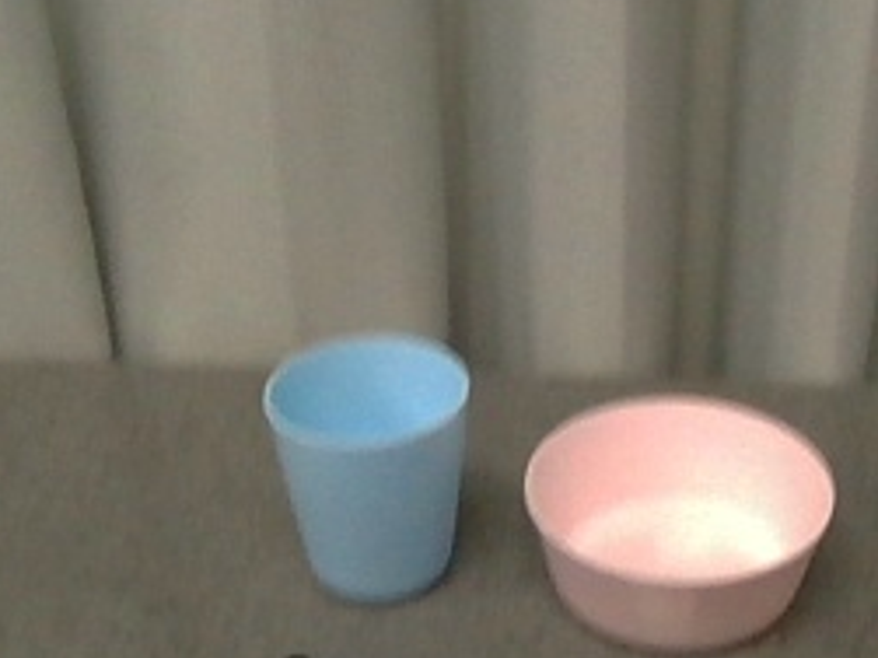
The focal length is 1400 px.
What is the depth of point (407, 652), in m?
0.53
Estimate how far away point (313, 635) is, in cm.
53.4
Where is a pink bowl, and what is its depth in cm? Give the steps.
Position in the image: (683, 505)
Edges: (536, 523), (827, 523)
Size in the image = 827 - 536 = 291 px
True size ≈ 11.5 cm
Distance from the camera = focal length · true size / size in the image = 1400 · 11.5 / 291 = 55.3 cm
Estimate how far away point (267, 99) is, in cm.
63.9
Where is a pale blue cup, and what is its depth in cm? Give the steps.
Position in the image: (365, 407)
Edges: (365, 337), (365, 600)
Size in the image = 600 - 337 = 263 px
True size ≈ 10.7 cm
Distance from the camera = focal length · true size / size in the image = 1400 · 10.7 / 263 = 57.0 cm
